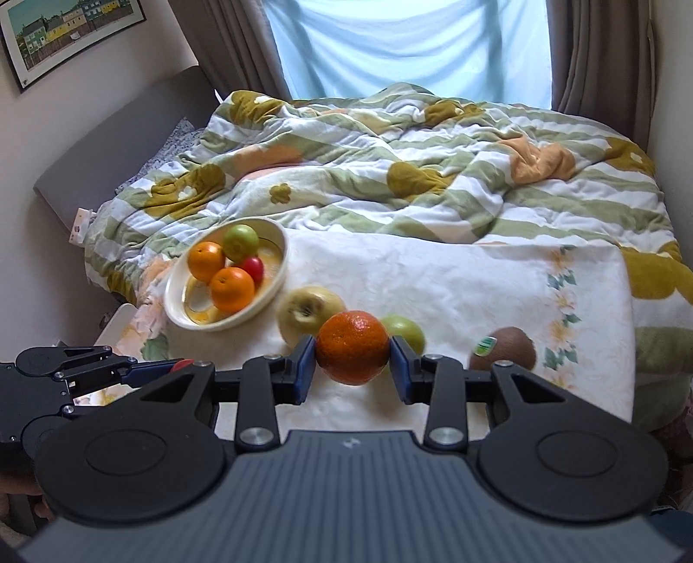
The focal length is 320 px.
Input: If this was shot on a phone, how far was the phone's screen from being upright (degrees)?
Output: 47 degrees
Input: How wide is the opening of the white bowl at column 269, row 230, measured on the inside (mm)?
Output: 186 millimetres
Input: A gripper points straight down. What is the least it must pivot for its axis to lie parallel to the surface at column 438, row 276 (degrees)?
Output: 90 degrees
